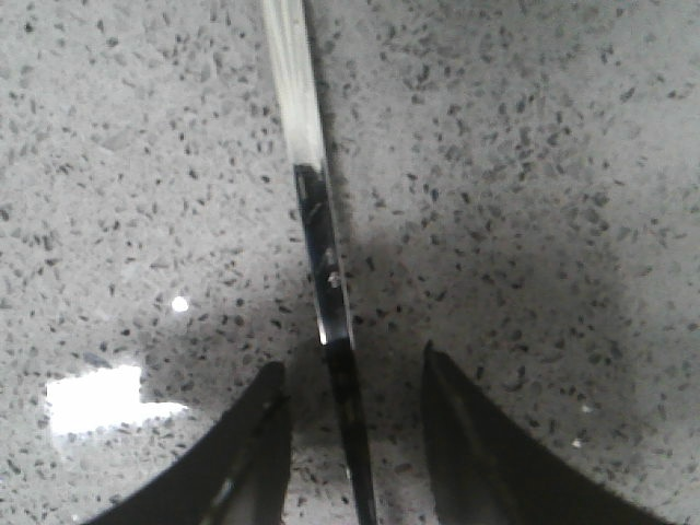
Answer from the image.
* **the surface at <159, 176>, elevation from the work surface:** 0.00 m
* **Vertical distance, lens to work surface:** 0.12 m
